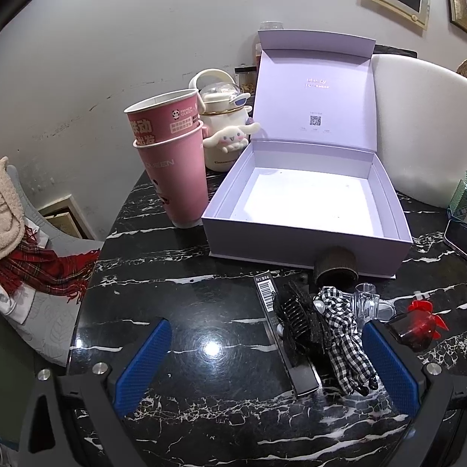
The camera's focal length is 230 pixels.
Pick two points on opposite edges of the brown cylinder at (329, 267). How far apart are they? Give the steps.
Physical size ≈ 4.4 cm
Endpoints: (314, 265), (358, 271)
Size in pixels = sqrt((358 - 314)^2 + (271 - 265)^2) = 44 px
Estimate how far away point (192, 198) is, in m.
0.28
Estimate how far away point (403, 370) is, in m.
0.07
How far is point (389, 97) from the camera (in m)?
0.29
